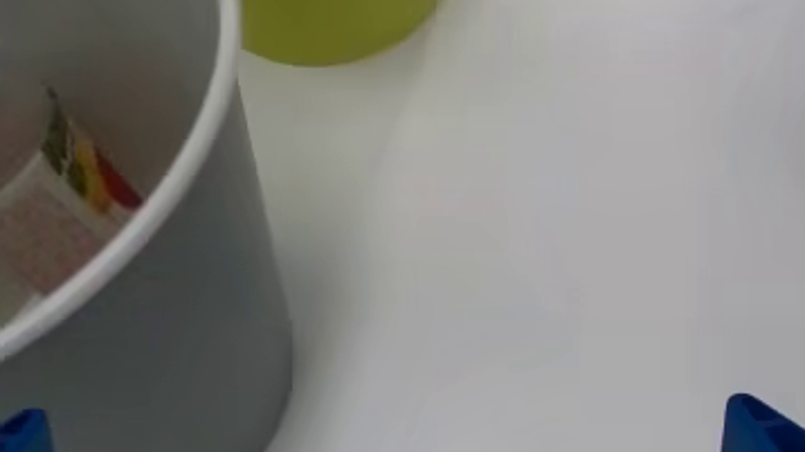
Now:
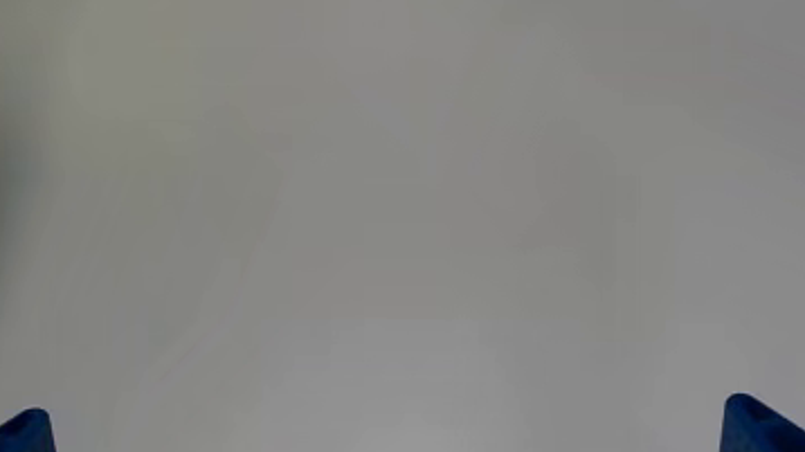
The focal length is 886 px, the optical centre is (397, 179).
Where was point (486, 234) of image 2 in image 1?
[779, 409]
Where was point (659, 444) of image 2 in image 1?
out of view
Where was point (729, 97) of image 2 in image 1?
out of view
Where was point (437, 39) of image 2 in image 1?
[728, 204]
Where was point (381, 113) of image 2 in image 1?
[675, 272]
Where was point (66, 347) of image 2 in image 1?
out of view
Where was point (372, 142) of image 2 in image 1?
[667, 300]
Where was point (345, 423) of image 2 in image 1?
out of view
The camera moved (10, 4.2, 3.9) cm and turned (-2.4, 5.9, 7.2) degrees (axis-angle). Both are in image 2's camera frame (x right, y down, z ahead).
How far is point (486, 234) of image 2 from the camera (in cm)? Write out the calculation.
In image 1: (779, 409)
Lens distortion: small
With the camera's turn undone = (779, 409) rotated by (2.4, -5.9, -7.2) degrees = (694, 320)
Parallax in x = 694 - 486 = 208 px
Pixels from centre = 694 - 397 = 297 px
Depth = (focal length · move right - pixels from centre · move ahead) / parallax = (886 · 10 - 297 · 3.9) / 208 = (8860 - 1158.3) / 208 = 7701.7 / 208 = 37.0 cm
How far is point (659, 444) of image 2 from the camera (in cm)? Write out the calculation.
In image 1: out of view, so can't triangulate
Estimated depth ≈ 32.2 cm
